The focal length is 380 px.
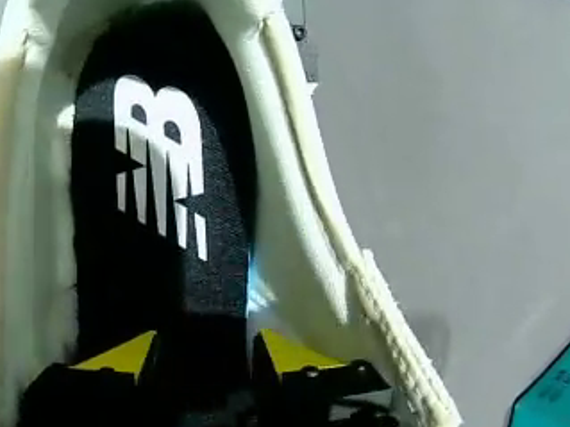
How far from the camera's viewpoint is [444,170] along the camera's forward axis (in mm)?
218

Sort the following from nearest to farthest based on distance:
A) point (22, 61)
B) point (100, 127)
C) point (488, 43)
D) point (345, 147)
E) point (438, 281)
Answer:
point (22, 61)
point (100, 127)
point (345, 147)
point (438, 281)
point (488, 43)

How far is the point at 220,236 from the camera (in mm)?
106

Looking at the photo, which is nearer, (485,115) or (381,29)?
(381,29)

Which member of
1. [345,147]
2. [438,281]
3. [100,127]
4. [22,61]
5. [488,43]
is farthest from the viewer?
[488,43]

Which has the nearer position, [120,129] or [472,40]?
[120,129]

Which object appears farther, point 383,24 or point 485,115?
point 485,115

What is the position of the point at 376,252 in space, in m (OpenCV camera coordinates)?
(0.049, 0.021, 0.199)

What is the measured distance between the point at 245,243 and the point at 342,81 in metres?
0.12

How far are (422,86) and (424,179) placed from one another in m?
0.06

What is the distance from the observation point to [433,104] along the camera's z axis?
21.5cm

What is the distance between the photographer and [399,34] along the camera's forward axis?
0.673ft

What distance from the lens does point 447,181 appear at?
22.0 centimetres

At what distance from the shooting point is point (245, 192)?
4.21 inches

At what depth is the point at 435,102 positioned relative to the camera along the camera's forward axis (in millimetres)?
216

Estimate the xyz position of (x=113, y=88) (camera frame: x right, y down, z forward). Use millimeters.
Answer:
(-48, -36, 95)

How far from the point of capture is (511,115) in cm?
25.2

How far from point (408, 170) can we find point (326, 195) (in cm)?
13.8

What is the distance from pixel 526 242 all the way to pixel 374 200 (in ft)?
0.54

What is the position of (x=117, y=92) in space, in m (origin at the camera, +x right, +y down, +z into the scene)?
(-0.046, -0.035, 0.095)

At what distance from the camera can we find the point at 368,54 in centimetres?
19.6

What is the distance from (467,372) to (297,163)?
0.796 feet
